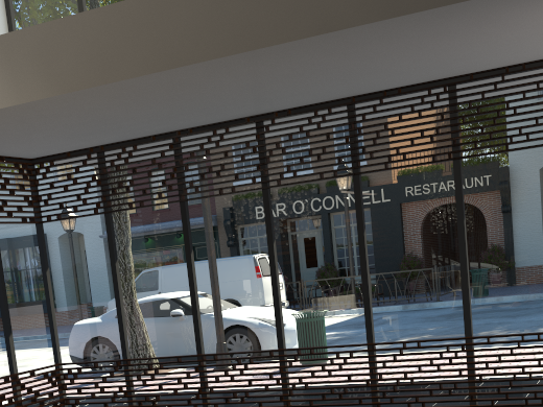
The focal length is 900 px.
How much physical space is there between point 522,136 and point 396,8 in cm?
243

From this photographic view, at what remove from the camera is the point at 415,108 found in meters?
8.01

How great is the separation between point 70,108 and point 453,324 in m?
3.62

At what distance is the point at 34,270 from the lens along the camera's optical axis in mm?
9368

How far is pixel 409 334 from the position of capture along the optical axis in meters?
7.96

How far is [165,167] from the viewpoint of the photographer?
8.84m

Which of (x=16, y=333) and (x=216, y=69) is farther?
(x=16, y=333)

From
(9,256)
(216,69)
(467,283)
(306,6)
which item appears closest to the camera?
(306,6)

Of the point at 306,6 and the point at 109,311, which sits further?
the point at 109,311

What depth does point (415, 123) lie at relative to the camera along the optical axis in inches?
312

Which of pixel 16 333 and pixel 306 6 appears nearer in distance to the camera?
pixel 306 6

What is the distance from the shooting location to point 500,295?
767 cm

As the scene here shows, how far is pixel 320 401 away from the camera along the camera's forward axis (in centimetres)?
826

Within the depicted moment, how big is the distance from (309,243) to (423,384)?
64.6 inches

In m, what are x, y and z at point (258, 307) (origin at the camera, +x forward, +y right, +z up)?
(8.52, -0.12, -0.97)

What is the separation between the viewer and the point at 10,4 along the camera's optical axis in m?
9.65

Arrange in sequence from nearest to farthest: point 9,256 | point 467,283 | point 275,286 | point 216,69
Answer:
1. point 216,69
2. point 467,283
3. point 275,286
4. point 9,256

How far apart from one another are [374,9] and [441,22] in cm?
48

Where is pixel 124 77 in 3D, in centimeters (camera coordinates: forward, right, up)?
(642, -100, 83)

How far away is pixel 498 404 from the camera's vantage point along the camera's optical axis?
760 centimetres

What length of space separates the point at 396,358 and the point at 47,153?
4.05 metres

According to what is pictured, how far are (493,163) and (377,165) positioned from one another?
961mm

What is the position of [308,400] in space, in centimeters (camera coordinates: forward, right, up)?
(822, 35, -180)
